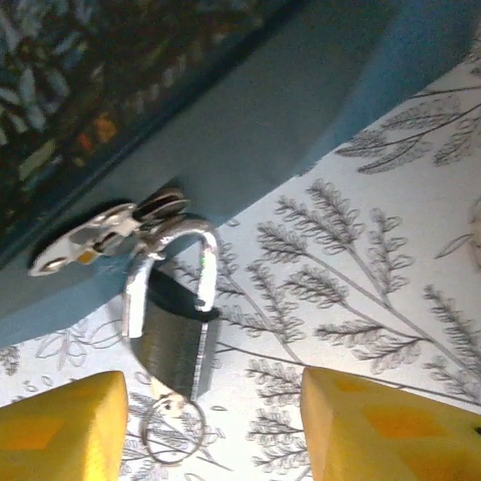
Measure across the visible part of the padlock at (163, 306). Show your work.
Real span ≈ 2.8 cm
Edge pixels: (123, 305), (216, 309)
Span in the image = sqrt((216 - 123)^2 + (309 - 305)^2) = 93 px
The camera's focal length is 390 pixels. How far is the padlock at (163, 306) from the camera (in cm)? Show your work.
Distance = focal length * real span / span in the image = 390 * 2.8 / 93 = 11.7 cm
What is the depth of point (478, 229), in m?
0.10
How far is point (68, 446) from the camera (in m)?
0.06
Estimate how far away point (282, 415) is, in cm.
11.8
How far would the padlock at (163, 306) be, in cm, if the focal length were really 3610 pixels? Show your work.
Distance = focal length * real span / span in the image = 3610 * 2.8 / 93 = 108.7 cm
